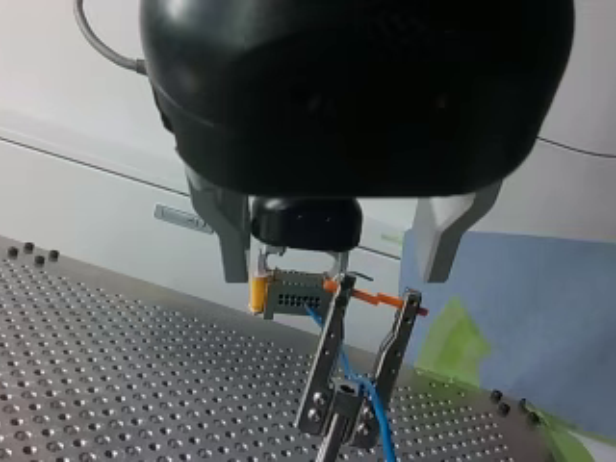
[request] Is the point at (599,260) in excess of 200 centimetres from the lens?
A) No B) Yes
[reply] A) No
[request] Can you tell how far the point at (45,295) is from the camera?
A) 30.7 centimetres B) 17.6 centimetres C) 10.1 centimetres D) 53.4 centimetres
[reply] D) 53.4 centimetres
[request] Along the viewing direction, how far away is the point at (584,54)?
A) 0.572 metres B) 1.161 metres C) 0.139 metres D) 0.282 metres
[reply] B) 1.161 metres
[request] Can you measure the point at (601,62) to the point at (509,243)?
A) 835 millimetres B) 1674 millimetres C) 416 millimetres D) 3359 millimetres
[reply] C) 416 millimetres
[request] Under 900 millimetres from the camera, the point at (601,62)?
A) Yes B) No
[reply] B) No
